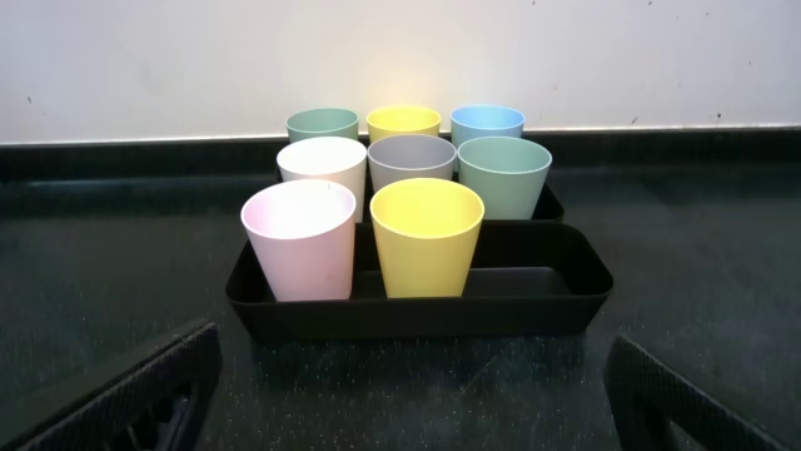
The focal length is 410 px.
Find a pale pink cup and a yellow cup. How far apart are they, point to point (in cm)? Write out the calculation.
Pale pink cup: at (298, 213), depth ≈ 30.5 cm
Yellow cup: at (427, 211), depth ≈ 30.1 cm
Gap in the image plane ≈ 9.6 cm
Depth gap = 30.5 - 30.1 = 0.4 cm
Straight-line distance = sqrt(gap in the image plane^2 + depth gap^2) = sqrt(9.6^2 + 0.4^2) = 9.6 cm
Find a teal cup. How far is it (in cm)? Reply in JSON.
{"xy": [513, 154], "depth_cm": 40.0}
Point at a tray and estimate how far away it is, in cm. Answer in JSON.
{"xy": [563, 273], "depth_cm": 33.0}
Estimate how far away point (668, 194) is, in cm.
44.2
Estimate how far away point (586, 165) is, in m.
0.493
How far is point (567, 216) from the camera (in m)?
0.412
